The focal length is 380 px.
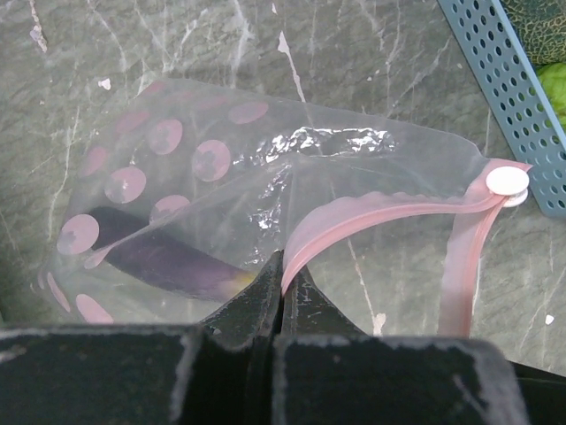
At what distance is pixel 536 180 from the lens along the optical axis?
0.353m

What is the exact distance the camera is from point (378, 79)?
0.376 metres

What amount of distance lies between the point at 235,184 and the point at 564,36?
302mm

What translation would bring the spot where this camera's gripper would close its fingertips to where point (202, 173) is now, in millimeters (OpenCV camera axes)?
(-80, -56, 225)

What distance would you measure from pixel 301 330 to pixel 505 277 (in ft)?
1.225

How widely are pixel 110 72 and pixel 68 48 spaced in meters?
0.047

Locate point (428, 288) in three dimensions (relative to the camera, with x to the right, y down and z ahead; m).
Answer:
(0.146, 0.076, 0.375)

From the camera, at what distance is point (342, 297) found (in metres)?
0.376

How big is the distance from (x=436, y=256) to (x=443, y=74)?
0.600 ft

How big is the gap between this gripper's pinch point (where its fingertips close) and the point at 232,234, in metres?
0.230

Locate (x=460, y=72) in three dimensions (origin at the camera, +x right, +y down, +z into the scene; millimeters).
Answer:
(179, -142, 375)

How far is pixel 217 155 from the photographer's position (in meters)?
0.373

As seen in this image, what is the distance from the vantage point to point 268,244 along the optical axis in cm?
37.3

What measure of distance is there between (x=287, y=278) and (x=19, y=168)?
1.235 ft

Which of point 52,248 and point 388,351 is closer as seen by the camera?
point 388,351

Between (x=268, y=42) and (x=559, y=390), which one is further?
(x=268, y=42)

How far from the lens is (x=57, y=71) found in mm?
382

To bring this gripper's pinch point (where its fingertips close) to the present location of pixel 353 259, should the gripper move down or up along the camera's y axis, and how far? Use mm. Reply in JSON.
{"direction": "down", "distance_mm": 29}

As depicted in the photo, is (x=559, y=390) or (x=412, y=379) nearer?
(x=412, y=379)

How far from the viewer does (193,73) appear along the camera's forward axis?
1.245ft

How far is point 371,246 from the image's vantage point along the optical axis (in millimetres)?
376

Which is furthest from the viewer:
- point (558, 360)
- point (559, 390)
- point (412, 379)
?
point (558, 360)

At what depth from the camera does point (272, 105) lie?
1.231 ft

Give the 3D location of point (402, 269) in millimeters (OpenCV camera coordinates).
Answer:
(120, 57, 375)

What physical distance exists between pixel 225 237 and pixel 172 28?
0.211m

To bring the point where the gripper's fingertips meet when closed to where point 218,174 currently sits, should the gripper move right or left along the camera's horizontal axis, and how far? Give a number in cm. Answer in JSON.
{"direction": "left", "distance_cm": 6.4}

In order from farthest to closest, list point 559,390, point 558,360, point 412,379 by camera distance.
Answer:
point 558,360 → point 559,390 → point 412,379
